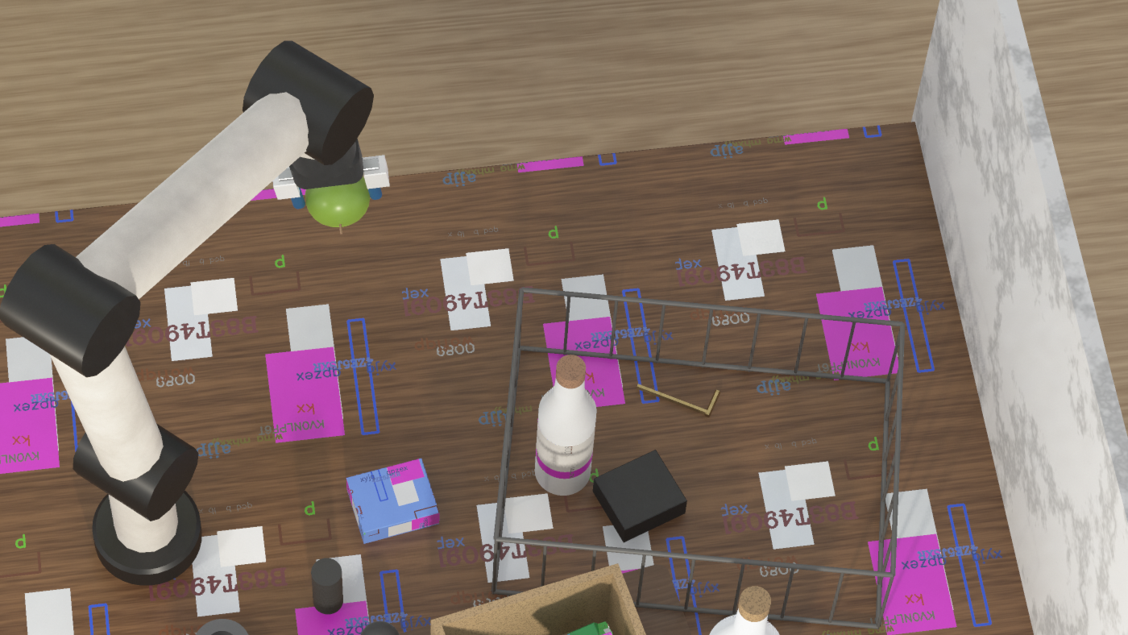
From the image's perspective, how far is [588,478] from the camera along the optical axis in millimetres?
3588

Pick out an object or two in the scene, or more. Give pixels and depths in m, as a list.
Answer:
- hex key (683,403): 3.637 m
- box (392,500): 3.543 m

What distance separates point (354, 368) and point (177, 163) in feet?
3.60

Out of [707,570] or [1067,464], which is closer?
[1067,464]

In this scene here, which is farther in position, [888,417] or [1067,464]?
[888,417]

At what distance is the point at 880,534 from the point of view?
11.710 feet

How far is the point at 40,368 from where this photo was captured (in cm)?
363.5

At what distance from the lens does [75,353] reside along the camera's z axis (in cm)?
298.8

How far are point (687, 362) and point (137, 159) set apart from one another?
1269 mm

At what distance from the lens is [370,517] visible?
11.588ft

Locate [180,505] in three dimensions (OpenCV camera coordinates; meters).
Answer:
(-0.402, 0.197, 3.523)

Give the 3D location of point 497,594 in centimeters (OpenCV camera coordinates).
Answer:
(-7.0, 28.9, 352.2)

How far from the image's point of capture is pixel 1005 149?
11.219ft

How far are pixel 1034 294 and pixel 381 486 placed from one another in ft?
2.35

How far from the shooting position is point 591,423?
347.0 cm

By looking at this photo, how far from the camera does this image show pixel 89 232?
372.1 cm

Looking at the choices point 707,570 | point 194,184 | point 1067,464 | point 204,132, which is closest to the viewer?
point 194,184

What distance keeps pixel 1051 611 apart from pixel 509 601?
0.55 metres
